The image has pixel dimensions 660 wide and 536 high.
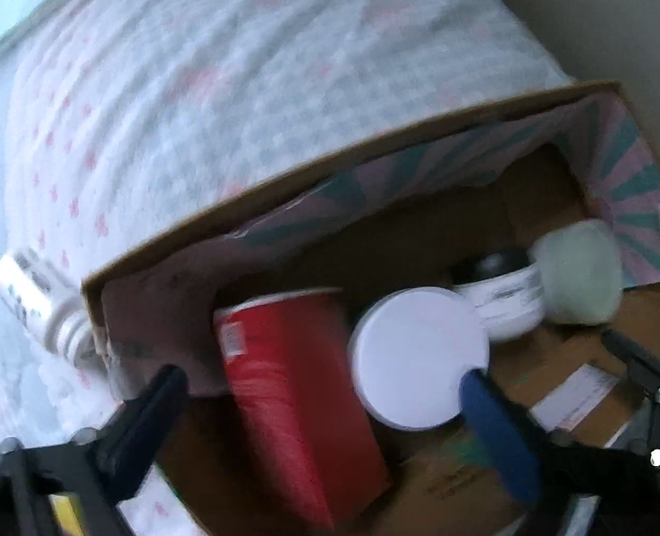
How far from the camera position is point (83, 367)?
0.610 feet

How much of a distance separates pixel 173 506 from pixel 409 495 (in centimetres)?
17.6

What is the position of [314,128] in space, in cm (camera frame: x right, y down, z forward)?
(-1.0, -9.4, 20.6)

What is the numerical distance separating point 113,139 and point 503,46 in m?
0.347

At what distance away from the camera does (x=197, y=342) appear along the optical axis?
0.512 feet

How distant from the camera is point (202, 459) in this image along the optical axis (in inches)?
4.46

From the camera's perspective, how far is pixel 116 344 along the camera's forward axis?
0.100 metres

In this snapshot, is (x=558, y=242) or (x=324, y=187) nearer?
(x=324, y=187)

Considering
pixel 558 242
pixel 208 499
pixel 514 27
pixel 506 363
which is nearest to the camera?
pixel 208 499

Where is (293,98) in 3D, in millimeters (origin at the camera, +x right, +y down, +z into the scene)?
(-26, -120, 208)

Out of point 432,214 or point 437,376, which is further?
point 432,214

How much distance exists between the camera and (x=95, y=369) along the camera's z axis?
0.611 feet

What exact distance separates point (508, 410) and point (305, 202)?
100 millimetres

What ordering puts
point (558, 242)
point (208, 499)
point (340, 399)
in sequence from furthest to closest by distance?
point (558, 242) → point (340, 399) → point (208, 499)

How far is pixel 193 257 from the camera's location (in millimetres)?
119

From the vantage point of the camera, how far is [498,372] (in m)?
0.189

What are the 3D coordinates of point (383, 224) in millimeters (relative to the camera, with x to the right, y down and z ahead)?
(32, -26, 194)

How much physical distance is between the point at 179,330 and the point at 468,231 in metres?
0.179

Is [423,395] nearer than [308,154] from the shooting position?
Yes

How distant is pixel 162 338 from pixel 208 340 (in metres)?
0.040

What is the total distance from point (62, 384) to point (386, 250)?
0.268 meters

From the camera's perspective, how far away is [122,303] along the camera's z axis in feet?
0.353

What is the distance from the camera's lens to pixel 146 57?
0.683 feet
